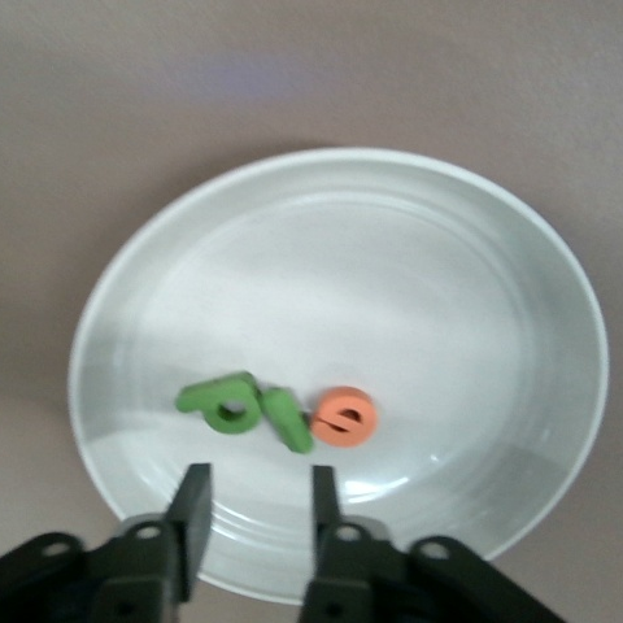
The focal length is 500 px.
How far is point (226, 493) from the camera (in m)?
0.221
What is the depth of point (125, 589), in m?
0.092
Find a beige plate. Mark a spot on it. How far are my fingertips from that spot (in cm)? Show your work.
Where the fingertips would meet: pixel (263, 496), depth ≈ 16.4 cm
Beige plate: pixel (397, 286), depth ≈ 18.7 cm
Forward = object depth - fingertip depth = 18.7 - 16.4 = 2.3 cm
Right of the fingertips ≈ 4.9 cm
Down from the fingertips ≈ -7.0 cm
Distance = sqrt(forward^2 + right^2 + down^2) = sqrt(2.3^2 + 4.9^2 + (-7.0)^2) = 8.8 cm
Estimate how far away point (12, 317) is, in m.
0.194
